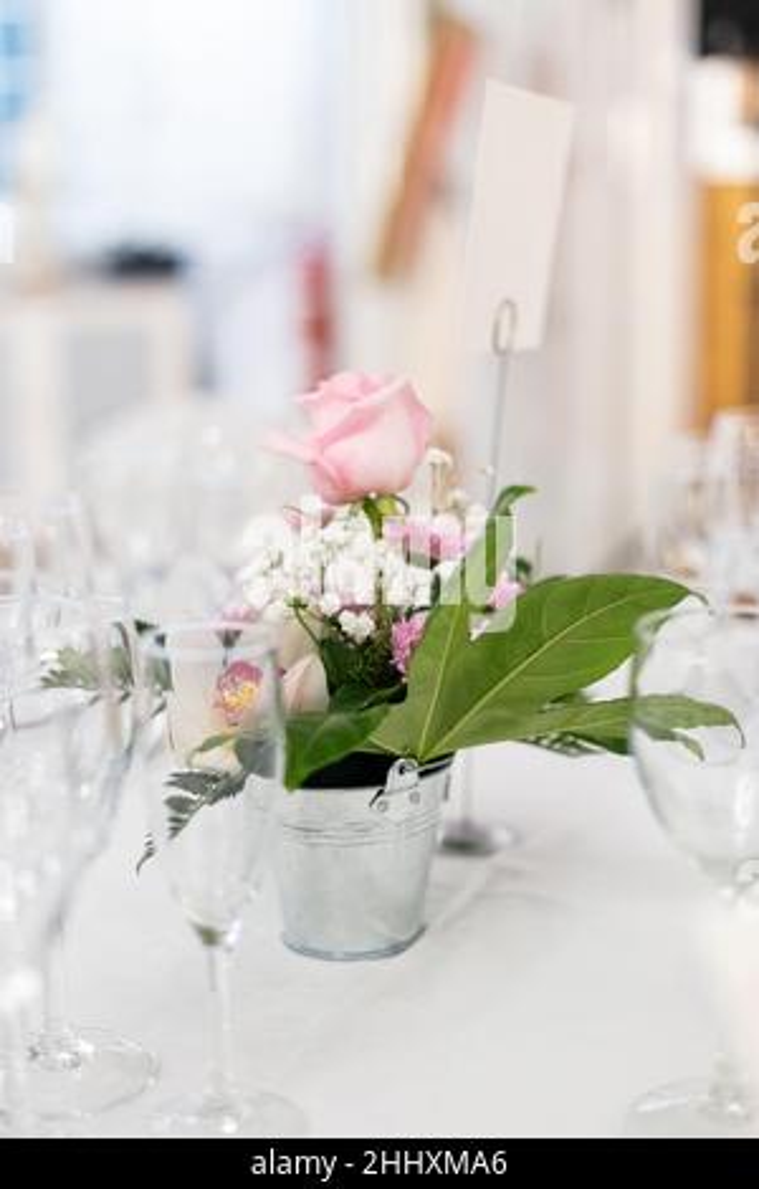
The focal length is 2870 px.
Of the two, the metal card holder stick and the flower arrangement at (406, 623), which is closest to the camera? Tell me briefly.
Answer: Looks like the flower arrangement.
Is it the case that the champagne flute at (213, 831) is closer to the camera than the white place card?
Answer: yes
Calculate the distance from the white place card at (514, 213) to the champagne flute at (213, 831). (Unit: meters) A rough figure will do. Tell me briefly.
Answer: Somewhere around 0.5 m.
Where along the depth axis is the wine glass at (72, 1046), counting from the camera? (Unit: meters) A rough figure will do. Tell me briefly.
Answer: Approximately 1.3 m.
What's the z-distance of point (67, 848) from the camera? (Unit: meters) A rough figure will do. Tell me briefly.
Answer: I'd say 1.2 m.
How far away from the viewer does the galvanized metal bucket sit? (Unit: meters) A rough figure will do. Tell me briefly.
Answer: Close to 1.3 m.
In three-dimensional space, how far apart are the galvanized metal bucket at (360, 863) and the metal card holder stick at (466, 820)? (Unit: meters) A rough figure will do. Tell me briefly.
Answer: I get 0.2 m.
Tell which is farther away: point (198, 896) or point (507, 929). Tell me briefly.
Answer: Point (507, 929), by depth.
